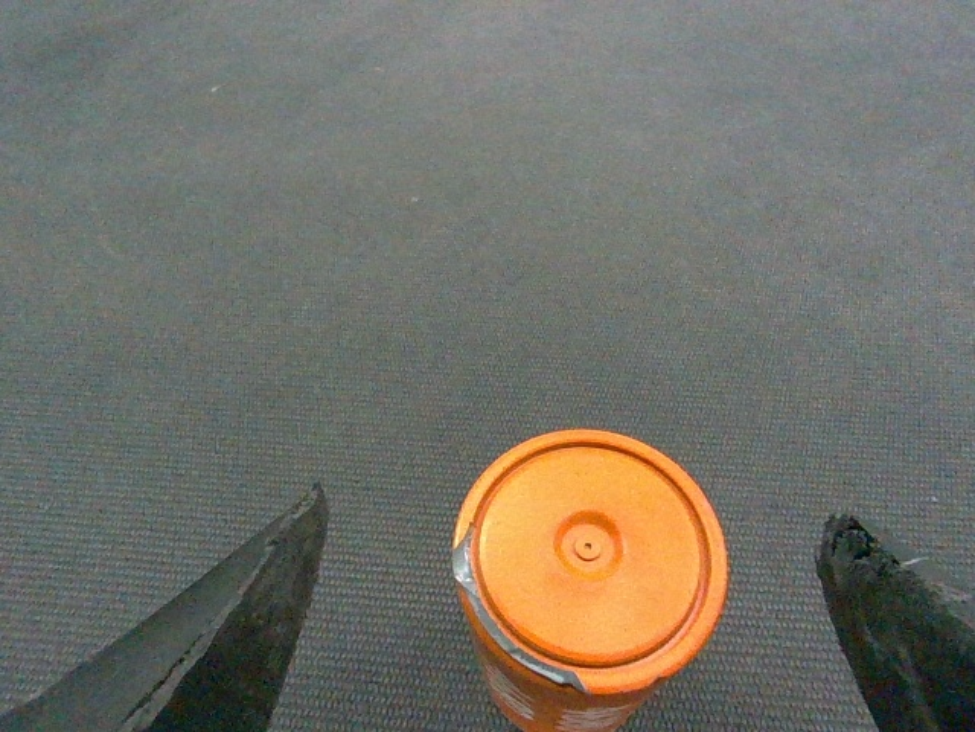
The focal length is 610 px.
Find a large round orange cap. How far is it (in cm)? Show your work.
Pixel: (597, 542)
Edge pixels: (473, 565), (719, 529)
Apparent size = sqrt((719 - 473)^2 + (565 - 529)^2) = 249 px
Physical size ≈ 4.1 cm
Distance = focal length * physical size / apparent size = 610 * 4.1 / 249 = 10.0 cm
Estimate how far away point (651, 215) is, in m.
0.300
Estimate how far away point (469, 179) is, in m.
0.325
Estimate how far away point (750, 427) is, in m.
0.216
